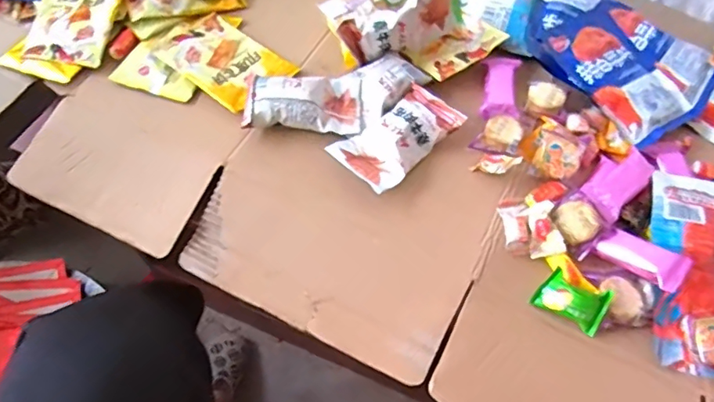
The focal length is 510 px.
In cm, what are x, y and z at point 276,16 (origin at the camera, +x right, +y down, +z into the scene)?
(-10.9, -25.0, 69.1)

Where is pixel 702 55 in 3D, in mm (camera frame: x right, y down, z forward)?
(426, -179, 638)

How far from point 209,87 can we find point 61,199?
0.659 ft

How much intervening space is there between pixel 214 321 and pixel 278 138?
51.7 centimetres

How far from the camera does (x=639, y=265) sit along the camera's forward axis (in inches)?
19.05

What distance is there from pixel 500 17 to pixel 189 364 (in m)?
0.538

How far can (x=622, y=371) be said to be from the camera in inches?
18.40

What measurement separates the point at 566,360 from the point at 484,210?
0.160m

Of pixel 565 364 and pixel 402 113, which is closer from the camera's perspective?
pixel 565 364

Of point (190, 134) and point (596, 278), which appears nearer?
point (596, 278)

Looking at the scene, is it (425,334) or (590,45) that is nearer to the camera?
(425,334)

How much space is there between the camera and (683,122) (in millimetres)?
597

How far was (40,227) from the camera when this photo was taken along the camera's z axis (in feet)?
3.047

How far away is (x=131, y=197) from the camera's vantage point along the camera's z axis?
0.544 meters

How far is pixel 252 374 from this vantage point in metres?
0.899

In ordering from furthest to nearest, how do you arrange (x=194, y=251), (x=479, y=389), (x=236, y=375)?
(x=236, y=375) > (x=194, y=251) > (x=479, y=389)

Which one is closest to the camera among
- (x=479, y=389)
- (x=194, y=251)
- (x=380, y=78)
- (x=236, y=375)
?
(x=479, y=389)

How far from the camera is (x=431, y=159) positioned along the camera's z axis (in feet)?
1.837

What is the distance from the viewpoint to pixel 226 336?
904 mm

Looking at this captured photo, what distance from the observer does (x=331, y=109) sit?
1.875 feet

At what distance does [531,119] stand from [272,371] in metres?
0.638

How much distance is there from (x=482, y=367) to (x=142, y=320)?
0.312 metres

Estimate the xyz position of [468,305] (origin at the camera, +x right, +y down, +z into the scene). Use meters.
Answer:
(0.105, 0.098, 0.482)
